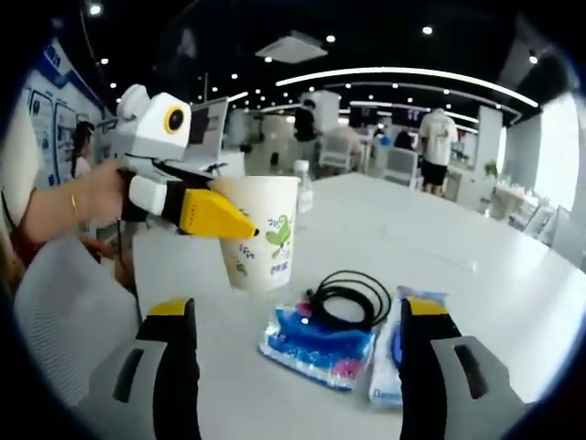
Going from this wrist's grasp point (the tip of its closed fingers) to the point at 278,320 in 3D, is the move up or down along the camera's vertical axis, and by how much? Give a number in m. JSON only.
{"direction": "down", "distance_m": 0.076}

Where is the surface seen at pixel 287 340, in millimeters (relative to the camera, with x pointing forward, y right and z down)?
(212, -12, 157)

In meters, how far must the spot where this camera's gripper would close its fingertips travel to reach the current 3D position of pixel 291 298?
0.183

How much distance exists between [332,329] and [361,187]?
75.4 centimetres

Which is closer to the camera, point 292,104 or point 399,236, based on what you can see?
point 399,236

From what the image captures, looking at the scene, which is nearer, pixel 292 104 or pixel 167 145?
pixel 167 145

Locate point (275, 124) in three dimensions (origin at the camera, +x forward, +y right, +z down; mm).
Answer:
(4315, -520, -2248)

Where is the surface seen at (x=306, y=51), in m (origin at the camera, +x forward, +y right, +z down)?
(2.364, 0.161, -2.749)

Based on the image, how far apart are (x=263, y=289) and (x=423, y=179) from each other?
265.4 cm

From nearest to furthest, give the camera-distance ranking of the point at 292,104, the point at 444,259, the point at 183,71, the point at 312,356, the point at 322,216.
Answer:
the point at 312,356
the point at 444,259
the point at 322,216
the point at 183,71
the point at 292,104

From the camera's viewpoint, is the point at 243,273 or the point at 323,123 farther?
the point at 323,123

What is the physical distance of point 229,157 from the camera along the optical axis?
1.816 m

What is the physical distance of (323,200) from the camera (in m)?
0.699

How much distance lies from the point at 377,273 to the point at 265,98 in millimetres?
5344

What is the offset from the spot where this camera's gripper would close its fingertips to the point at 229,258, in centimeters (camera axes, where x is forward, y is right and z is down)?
(0.6, -6.0, -2.5)

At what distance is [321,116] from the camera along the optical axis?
12.180ft

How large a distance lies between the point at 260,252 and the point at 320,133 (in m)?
3.441

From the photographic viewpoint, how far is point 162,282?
0.955 ft

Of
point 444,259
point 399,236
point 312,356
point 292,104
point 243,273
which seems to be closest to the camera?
point 243,273

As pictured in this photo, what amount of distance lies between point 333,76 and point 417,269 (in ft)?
16.808

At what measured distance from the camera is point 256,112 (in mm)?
4349

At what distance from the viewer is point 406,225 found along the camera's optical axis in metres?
0.523

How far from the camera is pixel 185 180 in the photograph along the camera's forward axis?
157 mm

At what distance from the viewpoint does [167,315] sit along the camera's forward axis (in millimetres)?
73

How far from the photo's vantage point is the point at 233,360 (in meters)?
0.185

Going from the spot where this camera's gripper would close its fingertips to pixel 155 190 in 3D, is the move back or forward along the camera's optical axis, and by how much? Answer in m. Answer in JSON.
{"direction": "back", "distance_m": 0.029}

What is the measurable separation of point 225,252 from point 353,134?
310.4 centimetres
